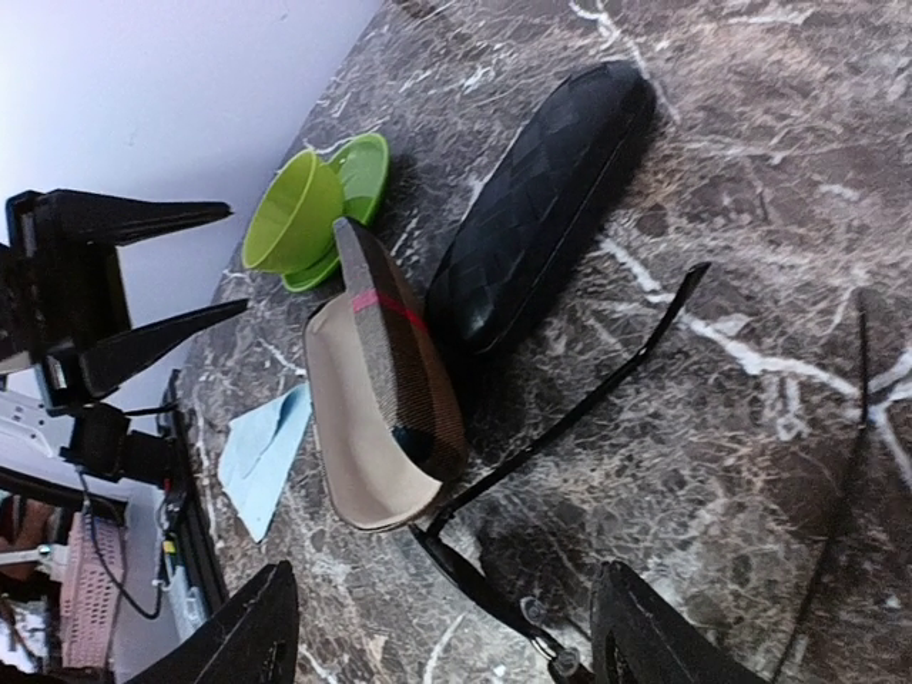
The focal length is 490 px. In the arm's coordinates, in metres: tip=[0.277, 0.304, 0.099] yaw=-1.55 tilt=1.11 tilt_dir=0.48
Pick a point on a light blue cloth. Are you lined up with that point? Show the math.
Light blue cloth: at (264, 441)
Where the gripper would land if lowered vertically: (614, 578)
Offset right in the picture: about -0.283 m
Offset up in the picture: about 0.109 m
Picture right, in the arm's axes = (cos(yaw), sin(yaw)) = (cos(-1.55), sin(-1.55)) = (0.021, -1.000)
Picture up, in the arm's axes = (-sin(yaw), cos(yaw)) = (1.000, 0.021)
Move = offset right * picture right + offset up * picture up = -0.283 * (0.021, -1.000) + 0.109 * (1.000, 0.021) = (0.103, 0.285) m
Target = tip + move = (0.277, 0.304) + (0.103, 0.285) = (0.380, 0.589) m
Distance to move = sqrt(0.103^2 + 0.285^2) = 0.303 m
Lined up (within 0.02 m)? 0.303 >= 0.02, so no
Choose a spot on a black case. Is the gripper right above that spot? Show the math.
Black case: at (533, 220)
Where the gripper would land if lowered vertically: (614, 578)
Offset right in the picture: about 0.002 m
Offset up in the picture: about 0.136 m
Picture right, in the arm's axes = (cos(yaw), sin(yaw)) = (cos(-1.55), sin(-1.55)) = (0.021, -1.000)
Picture up, in the arm's axes = (-sin(yaw), cos(yaw)) = (1.000, 0.021)
Move = offset right * picture right + offset up * picture up = 0.002 * (0.021, -1.000) + 0.136 * (1.000, 0.021) = (0.136, 0.001) m
Target = tip + move = (0.277, 0.304) + (0.136, 0.001) = (0.413, 0.305) m
Distance to move = sqrt(0.136^2 + 0.001^2) = 0.136 m
Lined up (within 0.02 m)? 0.136 >= 0.02, so no
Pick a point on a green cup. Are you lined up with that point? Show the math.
Green cup: at (289, 235)
Where the gripper would land if lowered vertically: (614, 578)
Offset right in the picture: about -0.192 m
Offset up in the picture: about 0.236 m
Picture right, in the arm's axes = (cos(yaw), sin(yaw)) = (cos(-1.55), sin(-1.55)) = (0.021, -1.000)
Picture up, in the arm's axes = (-sin(yaw), cos(yaw)) = (1.000, 0.021)
Move = offset right * picture right + offset up * picture up = -0.192 * (0.021, -1.000) + 0.236 * (1.000, 0.021) = (0.232, 0.197) m
Target = tip + move = (0.277, 0.304) + (0.232, 0.197) = (0.509, 0.501) m
Distance to move = sqrt(0.232^2 + 0.197^2) = 0.304 m
Lined up (within 0.02 m)? 0.304 >= 0.02, so no
